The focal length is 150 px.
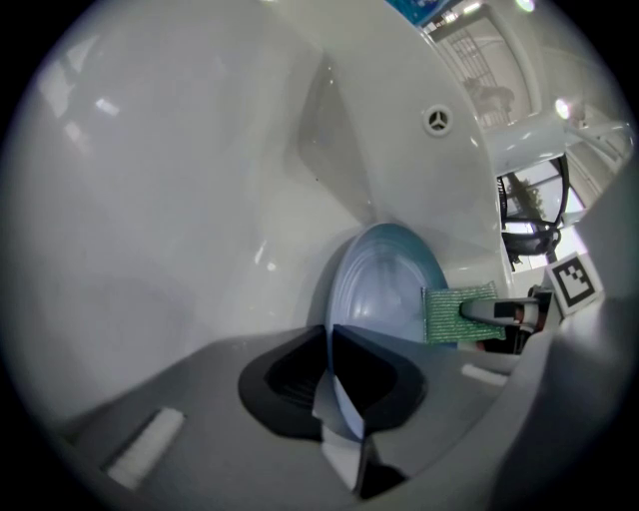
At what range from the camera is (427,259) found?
197 mm

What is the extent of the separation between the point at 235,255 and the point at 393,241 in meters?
0.16

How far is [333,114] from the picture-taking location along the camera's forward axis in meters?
0.09

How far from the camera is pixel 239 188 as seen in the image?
7.8cm

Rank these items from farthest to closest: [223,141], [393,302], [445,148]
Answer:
[393,302] > [445,148] > [223,141]

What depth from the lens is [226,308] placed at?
0.232 ft

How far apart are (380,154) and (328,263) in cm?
10.8

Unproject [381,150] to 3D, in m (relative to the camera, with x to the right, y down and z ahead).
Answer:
(0.052, -0.090, 0.110)

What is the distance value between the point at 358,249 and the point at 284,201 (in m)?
0.08

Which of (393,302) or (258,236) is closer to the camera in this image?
(258,236)

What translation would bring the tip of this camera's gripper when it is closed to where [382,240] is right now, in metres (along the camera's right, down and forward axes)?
(0.058, -0.068, 0.047)

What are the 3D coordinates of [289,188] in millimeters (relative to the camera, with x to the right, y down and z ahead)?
(-25, -48, 104)

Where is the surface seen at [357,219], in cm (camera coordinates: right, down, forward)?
(3.9, -3.7, 15.8)

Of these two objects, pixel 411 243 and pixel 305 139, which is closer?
pixel 305 139

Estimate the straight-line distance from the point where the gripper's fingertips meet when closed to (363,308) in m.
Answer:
0.04

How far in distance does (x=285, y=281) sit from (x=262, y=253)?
24 mm

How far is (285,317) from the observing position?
0.301 ft

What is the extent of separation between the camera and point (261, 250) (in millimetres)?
88

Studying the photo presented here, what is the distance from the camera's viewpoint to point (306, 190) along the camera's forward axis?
11.5cm

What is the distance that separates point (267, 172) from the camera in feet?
0.30

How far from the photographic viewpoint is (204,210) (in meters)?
0.07

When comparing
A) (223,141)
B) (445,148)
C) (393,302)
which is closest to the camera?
(223,141)

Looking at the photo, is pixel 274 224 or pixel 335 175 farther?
pixel 335 175

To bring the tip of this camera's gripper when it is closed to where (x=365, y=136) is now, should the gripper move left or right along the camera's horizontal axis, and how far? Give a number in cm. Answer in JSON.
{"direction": "right", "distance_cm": 2.8}

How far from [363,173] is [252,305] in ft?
0.47

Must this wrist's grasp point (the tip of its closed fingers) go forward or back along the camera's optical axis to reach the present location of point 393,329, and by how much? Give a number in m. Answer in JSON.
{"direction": "forward", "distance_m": 0.042}

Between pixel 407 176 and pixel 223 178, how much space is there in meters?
0.15
